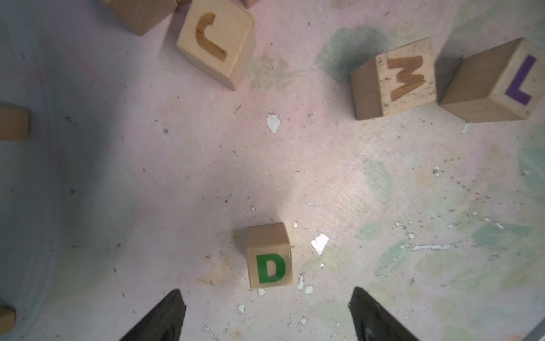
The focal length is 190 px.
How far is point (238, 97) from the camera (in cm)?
12.2
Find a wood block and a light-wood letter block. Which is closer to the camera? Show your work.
Wood block: pixel (267, 246), depth ≈ 11.9 cm
Light-wood letter block: pixel (140, 14), depth ≈ 9.8 cm
Depths: 9.8 < 11.9
Answer: light-wood letter block
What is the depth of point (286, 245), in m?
0.12
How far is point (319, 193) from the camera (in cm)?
14.0
